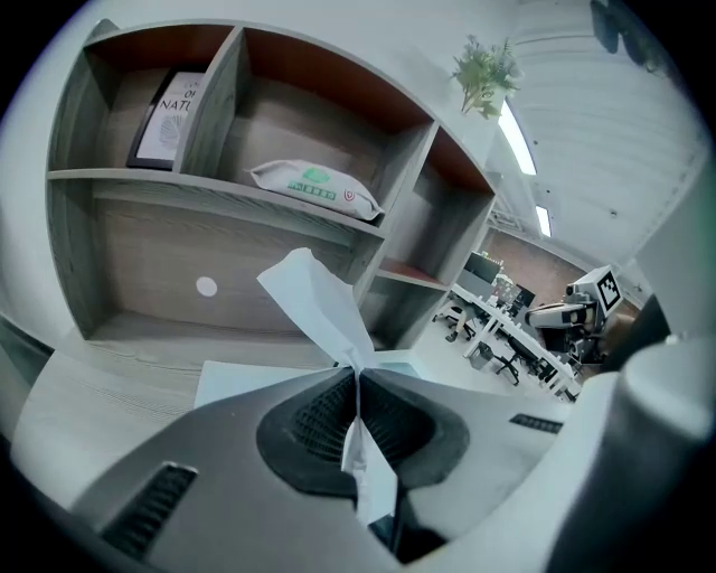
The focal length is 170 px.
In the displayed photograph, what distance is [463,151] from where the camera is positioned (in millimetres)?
233

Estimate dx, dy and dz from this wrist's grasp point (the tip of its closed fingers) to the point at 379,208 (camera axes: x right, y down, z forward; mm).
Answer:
(32, -189, 162)

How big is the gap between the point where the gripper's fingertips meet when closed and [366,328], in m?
0.473

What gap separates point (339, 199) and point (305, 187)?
5.2 centimetres

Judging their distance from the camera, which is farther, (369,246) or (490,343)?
(490,343)

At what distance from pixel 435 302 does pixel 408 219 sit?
0.790 feet

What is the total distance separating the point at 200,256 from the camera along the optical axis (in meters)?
0.279

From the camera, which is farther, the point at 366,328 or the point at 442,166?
the point at 366,328

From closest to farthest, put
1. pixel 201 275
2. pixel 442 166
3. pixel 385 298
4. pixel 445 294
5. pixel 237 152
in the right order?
pixel 237 152 → pixel 201 275 → pixel 442 166 → pixel 445 294 → pixel 385 298

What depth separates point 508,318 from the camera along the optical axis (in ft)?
5.475

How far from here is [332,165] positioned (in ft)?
0.944

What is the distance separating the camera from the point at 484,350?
1825mm

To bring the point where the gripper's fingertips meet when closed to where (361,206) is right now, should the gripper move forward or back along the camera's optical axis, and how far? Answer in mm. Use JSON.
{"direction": "forward", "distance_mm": 143}

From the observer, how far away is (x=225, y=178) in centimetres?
22.9

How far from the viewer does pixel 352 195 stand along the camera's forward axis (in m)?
0.237

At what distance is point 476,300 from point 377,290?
7.138 ft

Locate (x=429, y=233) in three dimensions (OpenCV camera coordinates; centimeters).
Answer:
(21.6, -16.3, 46.8)

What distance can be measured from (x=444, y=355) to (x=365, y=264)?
2249 millimetres

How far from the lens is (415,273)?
401mm

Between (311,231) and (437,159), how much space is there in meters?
0.331

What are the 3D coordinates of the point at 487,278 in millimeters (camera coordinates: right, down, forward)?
(1792, -135, 1982)

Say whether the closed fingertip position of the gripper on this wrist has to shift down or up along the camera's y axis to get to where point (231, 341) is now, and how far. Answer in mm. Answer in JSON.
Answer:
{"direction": "down", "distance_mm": 79}

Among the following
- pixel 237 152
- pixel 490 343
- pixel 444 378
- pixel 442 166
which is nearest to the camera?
pixel 237 152

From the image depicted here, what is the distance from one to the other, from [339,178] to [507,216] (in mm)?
5135

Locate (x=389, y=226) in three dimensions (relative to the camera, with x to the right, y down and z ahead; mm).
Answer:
(55, -102, 269)

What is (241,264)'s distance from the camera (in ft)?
1.065

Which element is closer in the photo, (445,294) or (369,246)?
(369,246)
